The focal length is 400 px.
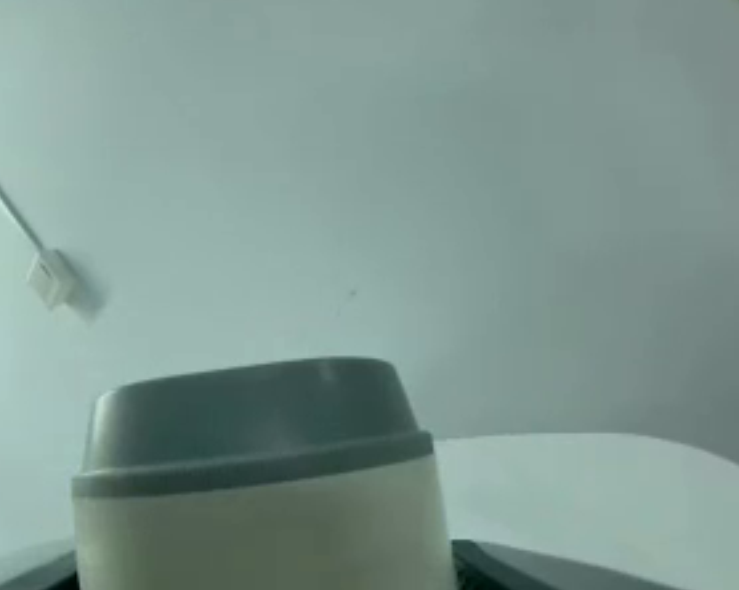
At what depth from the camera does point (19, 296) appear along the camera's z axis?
69.5cm

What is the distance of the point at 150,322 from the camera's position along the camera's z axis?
0.61m

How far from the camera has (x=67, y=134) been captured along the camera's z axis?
0.55 metres

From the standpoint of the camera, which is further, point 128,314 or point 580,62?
point 128,314

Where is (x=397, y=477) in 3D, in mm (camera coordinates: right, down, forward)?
(6, 35, 74)

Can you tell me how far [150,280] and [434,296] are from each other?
1.442 ft

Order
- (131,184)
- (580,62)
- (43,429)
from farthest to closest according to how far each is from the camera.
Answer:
(43,429) > (131,184) > (580,62)

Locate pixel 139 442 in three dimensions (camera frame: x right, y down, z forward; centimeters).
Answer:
(-4.3, 2.7, 6.4)

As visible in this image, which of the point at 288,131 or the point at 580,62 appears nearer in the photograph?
the point at 580,62

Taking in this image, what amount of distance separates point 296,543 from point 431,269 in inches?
17.01

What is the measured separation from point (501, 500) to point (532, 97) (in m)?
0.39

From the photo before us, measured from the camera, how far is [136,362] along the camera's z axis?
64.8 cm

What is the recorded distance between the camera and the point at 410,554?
0.231 ft

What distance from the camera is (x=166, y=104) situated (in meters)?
0.49

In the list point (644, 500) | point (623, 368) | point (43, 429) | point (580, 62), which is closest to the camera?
point (644, 500)

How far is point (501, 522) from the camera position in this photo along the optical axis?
10.95 inches

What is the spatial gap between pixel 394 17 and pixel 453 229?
24.1 cm

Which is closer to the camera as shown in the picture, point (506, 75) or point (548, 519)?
point (548, 519)

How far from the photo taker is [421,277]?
1.585 feet

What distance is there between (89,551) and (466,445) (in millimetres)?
371

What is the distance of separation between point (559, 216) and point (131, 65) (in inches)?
23.30

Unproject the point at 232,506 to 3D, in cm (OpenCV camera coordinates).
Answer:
(-2.2, 3.6, 5.9)

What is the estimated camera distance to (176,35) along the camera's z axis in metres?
0.46
